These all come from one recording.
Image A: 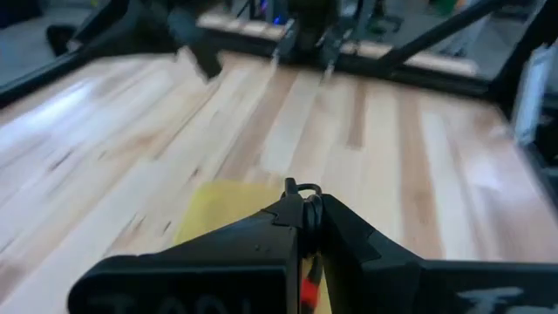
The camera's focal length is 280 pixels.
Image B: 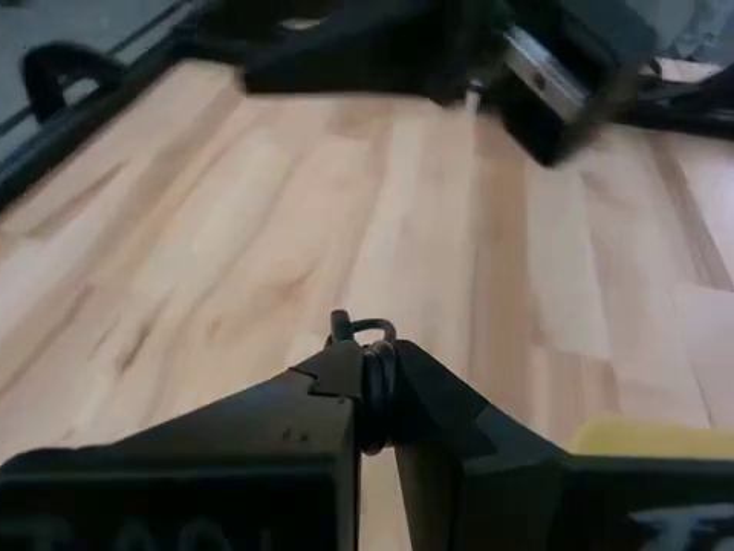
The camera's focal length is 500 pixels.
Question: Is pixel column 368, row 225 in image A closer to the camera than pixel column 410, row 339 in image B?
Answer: Yes

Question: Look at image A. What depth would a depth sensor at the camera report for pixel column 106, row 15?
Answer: 259 mm

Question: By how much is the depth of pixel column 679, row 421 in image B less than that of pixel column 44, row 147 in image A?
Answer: 77 mm

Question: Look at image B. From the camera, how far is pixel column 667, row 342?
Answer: 303 mm

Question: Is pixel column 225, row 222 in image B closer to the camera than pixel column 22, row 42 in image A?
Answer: Yes

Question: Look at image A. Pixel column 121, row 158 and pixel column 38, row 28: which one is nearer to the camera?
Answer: Pixel column 121, row 158

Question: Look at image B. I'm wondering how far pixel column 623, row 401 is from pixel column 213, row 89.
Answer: 431 mm

